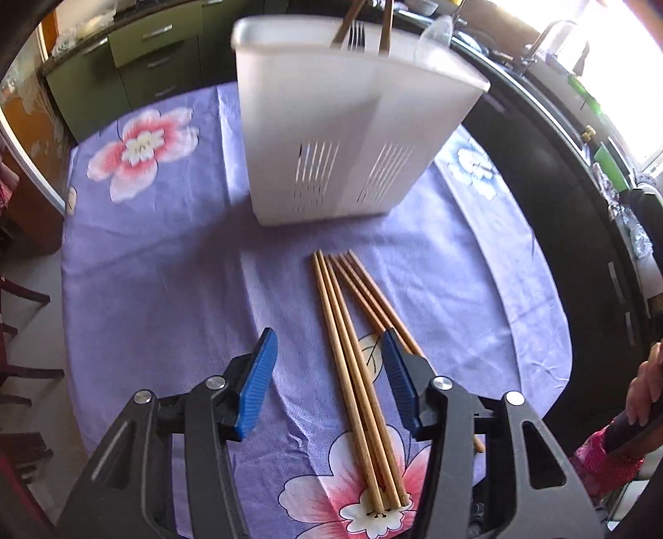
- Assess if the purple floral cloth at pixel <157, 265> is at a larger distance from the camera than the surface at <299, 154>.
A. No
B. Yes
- B.
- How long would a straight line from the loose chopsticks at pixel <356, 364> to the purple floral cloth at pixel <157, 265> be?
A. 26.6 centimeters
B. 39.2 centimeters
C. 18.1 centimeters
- C.
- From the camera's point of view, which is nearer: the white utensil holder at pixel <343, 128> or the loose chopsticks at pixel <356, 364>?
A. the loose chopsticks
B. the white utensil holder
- B.
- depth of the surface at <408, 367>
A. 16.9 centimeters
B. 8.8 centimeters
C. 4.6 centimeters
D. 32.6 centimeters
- B.
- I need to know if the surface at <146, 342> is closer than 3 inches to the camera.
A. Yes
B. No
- B.
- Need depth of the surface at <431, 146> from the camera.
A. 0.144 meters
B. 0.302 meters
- A.
